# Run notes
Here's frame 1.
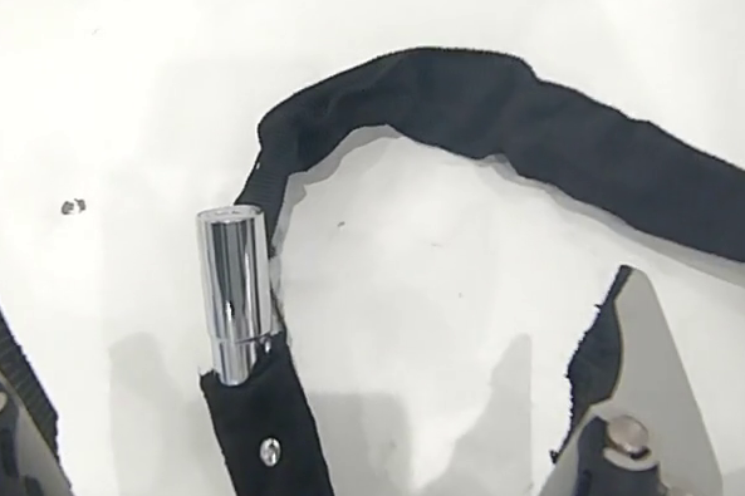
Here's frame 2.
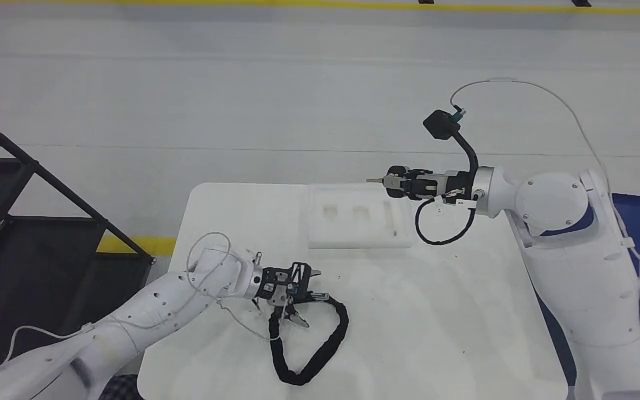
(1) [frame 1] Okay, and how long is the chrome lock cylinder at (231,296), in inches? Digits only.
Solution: 1.8
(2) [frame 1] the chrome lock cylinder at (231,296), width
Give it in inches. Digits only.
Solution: 0.8
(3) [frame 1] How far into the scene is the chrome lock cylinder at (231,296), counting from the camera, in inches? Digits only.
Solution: 6.5
